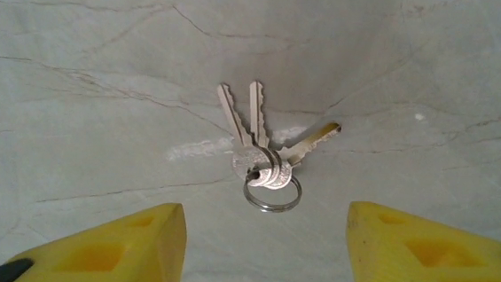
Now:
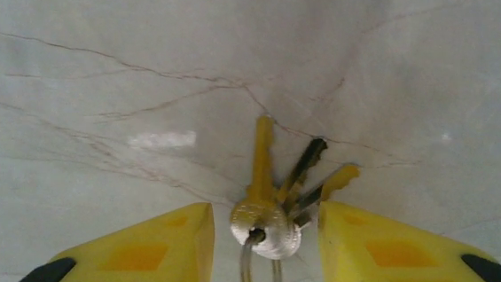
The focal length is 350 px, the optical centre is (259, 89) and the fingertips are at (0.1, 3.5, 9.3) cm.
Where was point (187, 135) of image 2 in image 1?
[142, 55]
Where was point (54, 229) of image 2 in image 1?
[66, 154]
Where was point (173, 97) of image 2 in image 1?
[127, 27]
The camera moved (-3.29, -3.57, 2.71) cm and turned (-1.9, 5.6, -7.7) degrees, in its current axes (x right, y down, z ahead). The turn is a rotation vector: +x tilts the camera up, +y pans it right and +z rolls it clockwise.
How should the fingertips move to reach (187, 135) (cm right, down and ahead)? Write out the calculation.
In image 1: (142, 55)
Lens distortion: small
Corrected for the turn = (142, 55) rotated by (1.9, -5.6, 7.7) degrees = (109, 23)
Disparity in y = 23 - 135 = -112 px
Pixels from centre = 23 - 89 = -66 px
Depth = (focal length × move down - pixels from centre × move ahead) / disparity = (350 × (-3.57) - (-66) × 2.71) / (-112) = (-1249.5 - (-178.86)) / (-112) = -1070.64 / (-112) = 9.6 cm
Right of the camera = (x - centre x) × depth / focal length = (187 - 259) × 9.6 / 350 = -2.0 cm
Down from the camera = (y - centre y) × depth / focal length = (135 - 89) × 9.6 / 350 = 1.3 cm
Offset = (right, down, depth) - fingertips = (-2.0, 1.3, 9.6) - (0.1, 3.5, 9.3) = (-2.1, -2.2, 0.3) cm
Is that point where the fingertips would close? no
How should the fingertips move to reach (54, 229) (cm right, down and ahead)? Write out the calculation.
In image 1: (66, 154)
Lens distortion: small
Corrected for the turn = (66, 154) rotated by (1.9, -5.6, 7.7) degrees = (13, 115)
Disparity in y = 115 - 229 = -114 px
Pixels from centre = 115 - 89 = 26 px
Depth = (focal length × move down - pixels from centre × move ahead) / disparity = (350 × (-3.57) - 26 × 2.71) / (-114) = (-1249.5 - 70.46) / (-114) = -1319.96 / (-114) = 11.6 cm
Right of the camera = (x - centre x) × depth / focal length = (54 - 259) × 11.6 / 350 = -6.8 cm
Down from the camera = (y - centre y) × depth / focal length = (229 - 89) × 11.6 / 350 = 4.6 cm
Offset = (right, down, depth) - fingertips = (-6.8, 4.6, 11.6) - (0.1, 3.5, 9.3) = (-6.9, 1.1, 2.3) cm
Is that point where the fingertips would close? no
